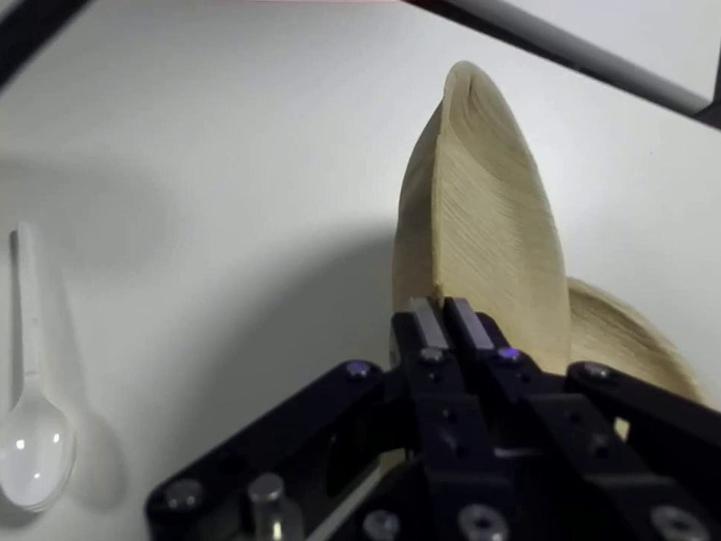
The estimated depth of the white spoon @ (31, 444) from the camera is 0.270 m.
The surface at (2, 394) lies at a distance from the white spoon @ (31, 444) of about 0.041 m.
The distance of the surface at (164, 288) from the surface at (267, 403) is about 0.099 m.
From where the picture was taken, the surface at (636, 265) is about 0.417 m away.
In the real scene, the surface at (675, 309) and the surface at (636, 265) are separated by 0.045 m, point to point.
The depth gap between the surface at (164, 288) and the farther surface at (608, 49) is 0.126 m.
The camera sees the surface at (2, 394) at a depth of 0.288 m.
